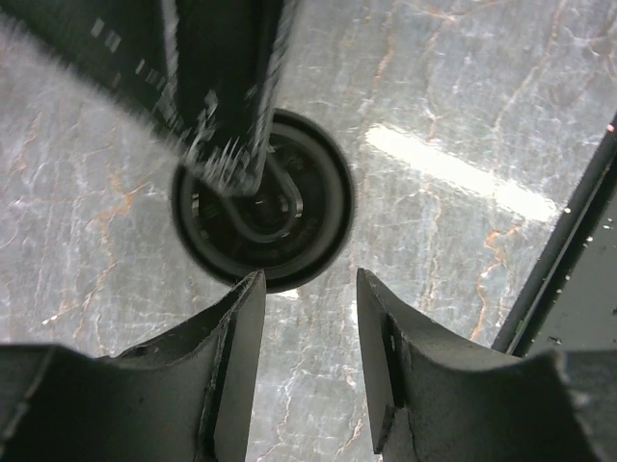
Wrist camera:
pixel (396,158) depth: 274 mm.
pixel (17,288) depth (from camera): 288 mm.
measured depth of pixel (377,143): 273 mm.
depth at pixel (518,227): 278 mm.
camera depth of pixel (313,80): 269 mm.
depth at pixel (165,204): 280 mm.
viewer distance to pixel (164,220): 281 mm.
